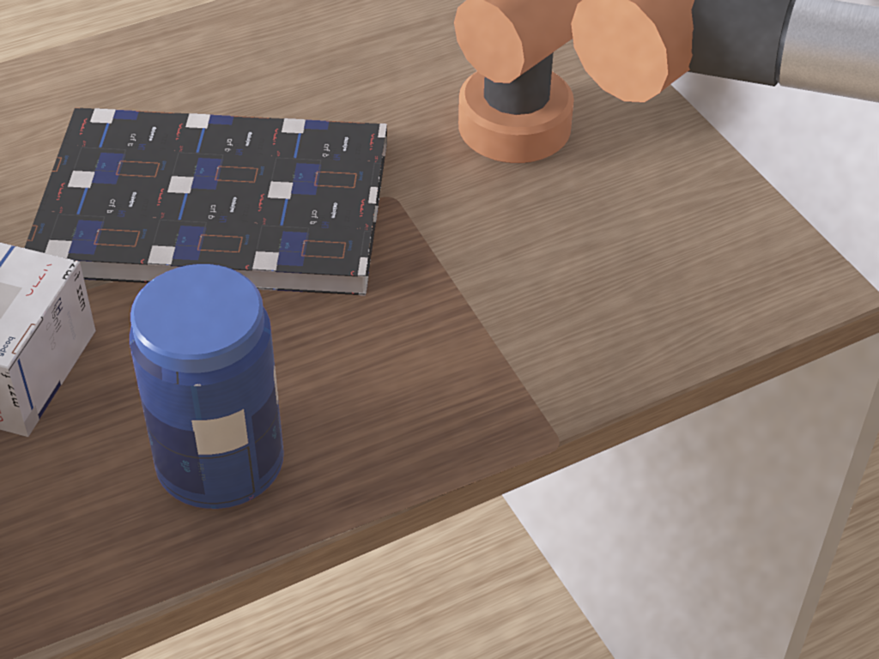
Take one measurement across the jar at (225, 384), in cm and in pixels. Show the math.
Actual size ≈ 7.7 cm
Endpoints: (140, 393), (276, 379)
Size in pixels = √((276 − 140)² + (393 − 379)²) = 137 px
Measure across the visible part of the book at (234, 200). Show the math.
Actual size ≈ 23.9 cm
Endpoints: (44, 190), (377, 209)
Size in pixels = √((377 − 44)² + (209 − 190)²) = 334 px
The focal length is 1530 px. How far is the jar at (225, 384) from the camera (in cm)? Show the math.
Depth = focal length × actual size ÷ size in pixels = 1530 × 7.7 ÷ 137 = 86.0 cm
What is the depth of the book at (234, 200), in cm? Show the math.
Depth = focal length × actual size ÷ size in pixels = 1530 × 23.9 ÷ 334 = 109.5 cm
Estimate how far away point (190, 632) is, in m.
1.789
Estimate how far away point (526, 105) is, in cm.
113.3
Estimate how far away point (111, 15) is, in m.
2.602
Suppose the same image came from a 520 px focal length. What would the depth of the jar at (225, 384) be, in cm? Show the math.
Depth = focal length × actual size ÷ size in pixels = 520 × 7.7 ÷ 137 = 29.2 cm
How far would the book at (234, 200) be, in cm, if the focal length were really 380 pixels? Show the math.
Depth = focal length × actual size ÷ size in pixels = 380 × 23.9 ÷ 334 = 27.2 cm
